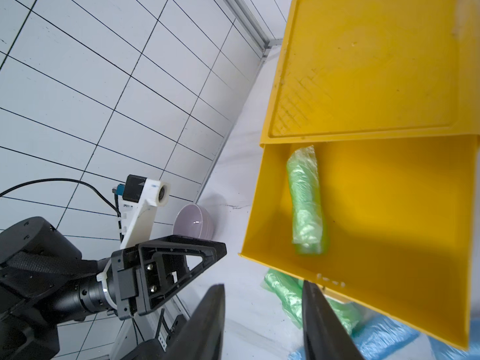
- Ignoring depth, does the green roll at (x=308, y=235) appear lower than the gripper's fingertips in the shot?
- No.
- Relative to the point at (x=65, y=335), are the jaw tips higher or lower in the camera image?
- In the camera image, the jaw tips appear higher than the point at (x=65, y=335).
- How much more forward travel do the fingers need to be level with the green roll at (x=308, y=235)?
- About 4.4 in along the axis.
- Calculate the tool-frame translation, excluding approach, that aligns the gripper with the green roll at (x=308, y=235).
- Go 1.8 in right and 2.7 in down.
